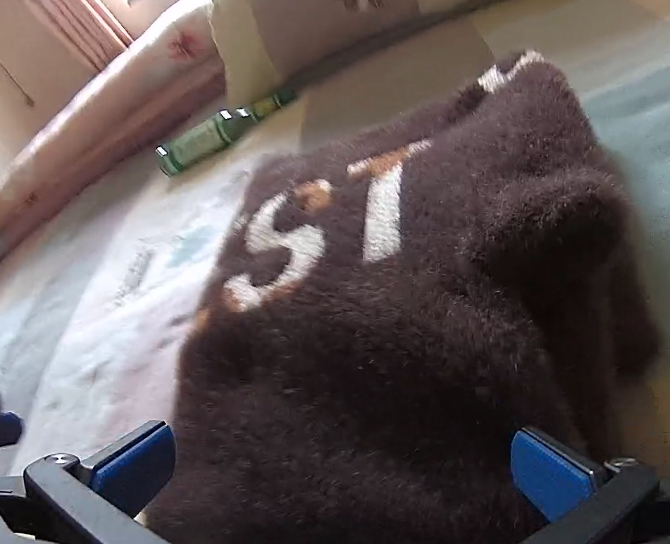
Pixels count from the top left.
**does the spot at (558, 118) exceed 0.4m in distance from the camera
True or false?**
False.

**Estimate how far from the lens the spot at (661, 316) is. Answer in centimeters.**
That's 21.8cm.

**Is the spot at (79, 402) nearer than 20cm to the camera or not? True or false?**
False.

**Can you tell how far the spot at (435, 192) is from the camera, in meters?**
Estimated at 0.248m.

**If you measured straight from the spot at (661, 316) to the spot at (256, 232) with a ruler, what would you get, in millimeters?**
Close to 241mm.

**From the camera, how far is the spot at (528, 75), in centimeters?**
Looks like 28.0cm.

